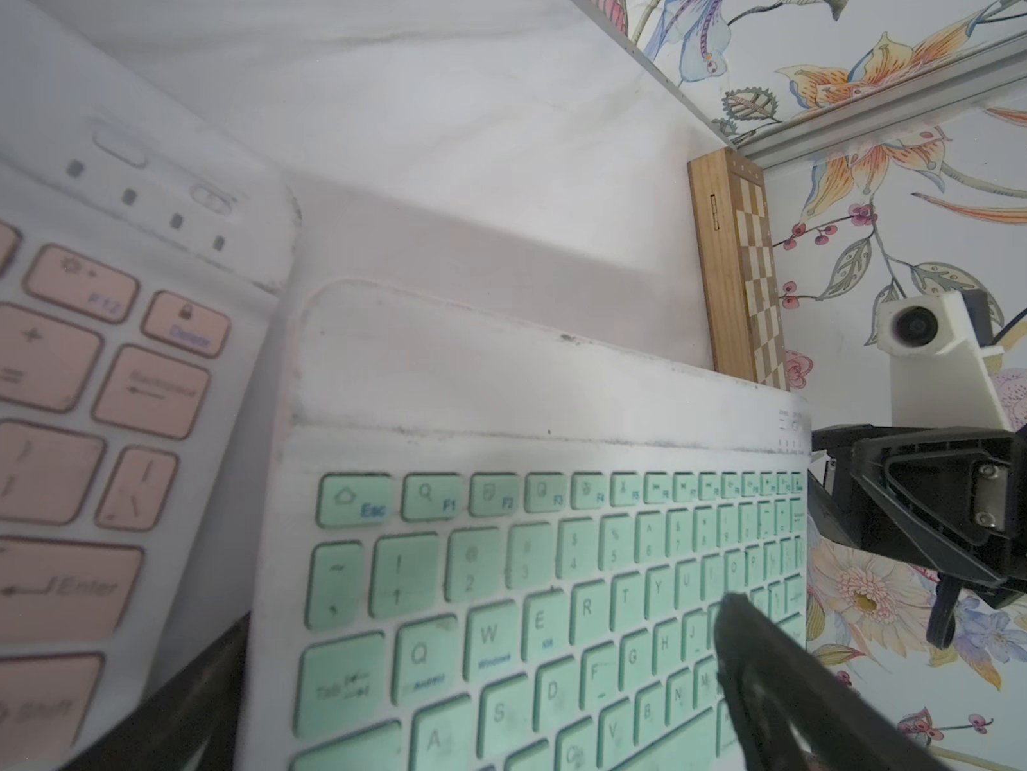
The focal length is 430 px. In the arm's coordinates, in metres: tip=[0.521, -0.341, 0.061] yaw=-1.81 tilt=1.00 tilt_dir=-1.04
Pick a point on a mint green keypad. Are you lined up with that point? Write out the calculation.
Mint green keypad: at (492, 486)
Going straight down, the gripper lands at: (507, 620)
Gap right in the image ~ -0.007 m
Gap up in the image ~ 0.028 m
Image right, in the arm's axes = (cos(yaw), sin(yaw)) = (cos(-1.81), sin(-1.81)) = (-0.237, -0.972)
Image up, in the arm's axes = (-sin(yaw), cos(yaw)) = (0.972, -0.237)
Move = gap right * image right + gap up * image up = -0.007 * (-0.237, -0.972) + 0.028 * (0.972, -0.237) = (0.029, 0.000) m
Target = tip + move = (0.521, -0.341) + (0.029, 0.000) = (0.550, -0.341) m
Distance to move = sqrt(0.029**2 + 0.000**2) = 0.029 m
Lined up (within 0.02 m)? 0.029 >= 0.02, so no
